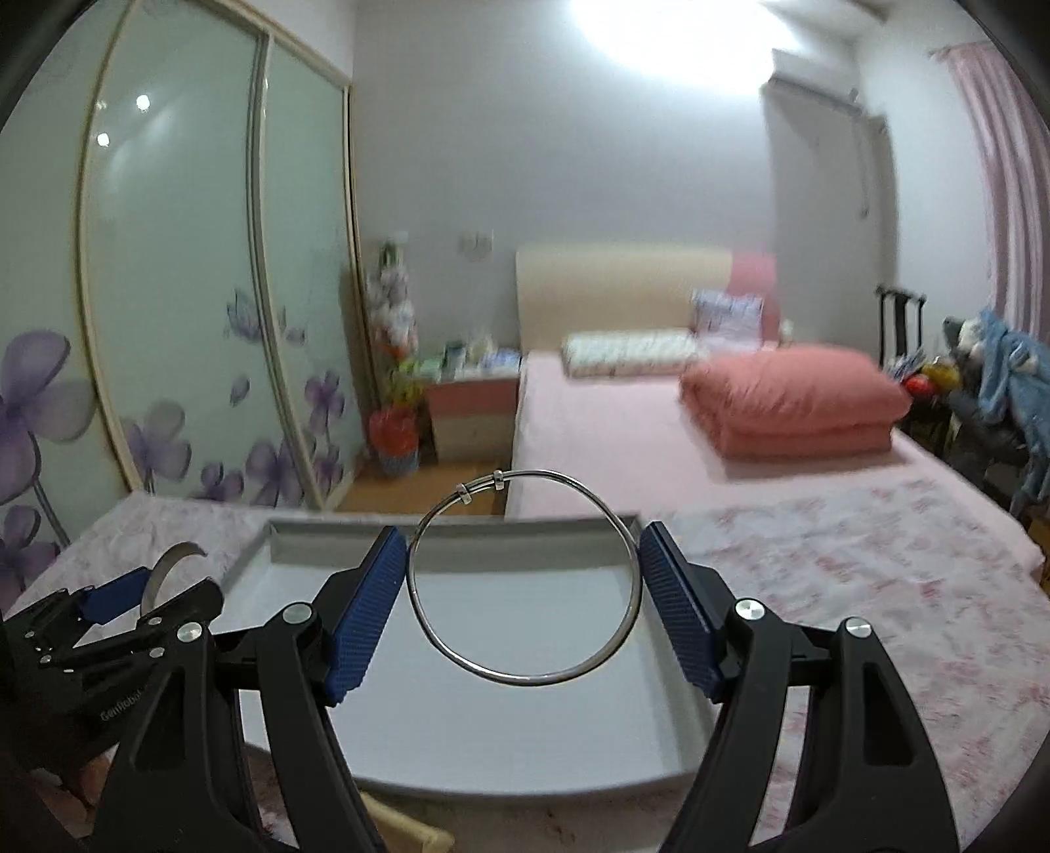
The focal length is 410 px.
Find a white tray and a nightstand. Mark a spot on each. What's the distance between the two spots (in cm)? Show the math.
White tray: at (523, 596), depth ≈ 26.7 cm
Nightstand: at (472, 413), depth ≈ 193.8 cm
Gap across the image ≈ 31.0 cm
Depth gap = 193.8 - 26.7 = 167.1 cm
Total distance = sqrt(gap across the image^2 + depth gap^2) = sqrt(31.0^2 + 167.1^2) = 170.0 cm
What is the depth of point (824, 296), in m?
1.935
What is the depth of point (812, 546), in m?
0.272
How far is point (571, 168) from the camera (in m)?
1.805
